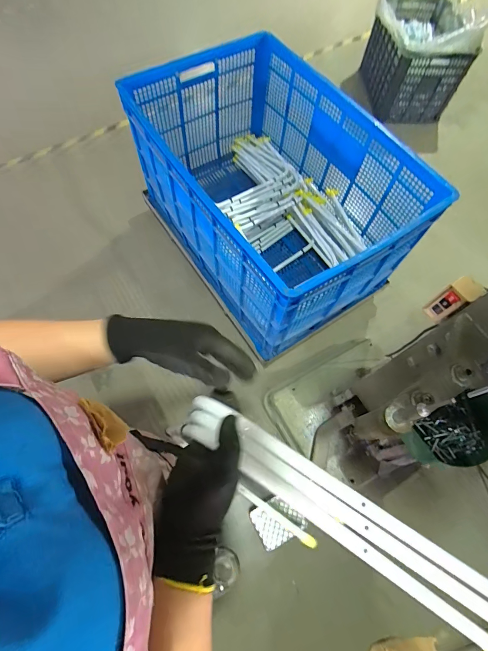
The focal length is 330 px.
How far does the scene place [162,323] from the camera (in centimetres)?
38.5

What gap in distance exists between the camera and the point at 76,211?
6.591ft

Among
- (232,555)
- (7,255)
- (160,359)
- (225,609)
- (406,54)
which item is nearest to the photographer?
(160,359)

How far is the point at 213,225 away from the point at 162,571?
919 millimetres

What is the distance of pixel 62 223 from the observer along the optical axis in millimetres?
2102

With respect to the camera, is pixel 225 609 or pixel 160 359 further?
pixel 225 609

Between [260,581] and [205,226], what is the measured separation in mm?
1300

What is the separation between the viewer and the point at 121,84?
1.116 metres

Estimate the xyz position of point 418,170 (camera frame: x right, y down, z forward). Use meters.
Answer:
(0.570, -0.508, 1.091)

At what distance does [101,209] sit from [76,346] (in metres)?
1.890

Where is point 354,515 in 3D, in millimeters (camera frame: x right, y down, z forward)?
(119, 203, 358)

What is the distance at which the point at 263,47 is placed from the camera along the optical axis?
1252 mm

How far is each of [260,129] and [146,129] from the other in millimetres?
675

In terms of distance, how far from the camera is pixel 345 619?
3.717 ft

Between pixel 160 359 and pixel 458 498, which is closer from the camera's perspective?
pixel 160 359

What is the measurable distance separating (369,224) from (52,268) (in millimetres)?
2068

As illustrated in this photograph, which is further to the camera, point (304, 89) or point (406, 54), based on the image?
point (406, 54)

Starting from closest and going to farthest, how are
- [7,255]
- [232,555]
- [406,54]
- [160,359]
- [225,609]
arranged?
[160,359] < [232,555] < [225,609] < [406,54] < [7,255]

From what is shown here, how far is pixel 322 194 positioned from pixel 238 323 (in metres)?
0.681

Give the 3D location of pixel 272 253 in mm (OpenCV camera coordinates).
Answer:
(137, -353, 1623)

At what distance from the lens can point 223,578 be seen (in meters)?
1.082

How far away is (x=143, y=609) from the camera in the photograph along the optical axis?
0.608 ft

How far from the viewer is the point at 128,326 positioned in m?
0.377
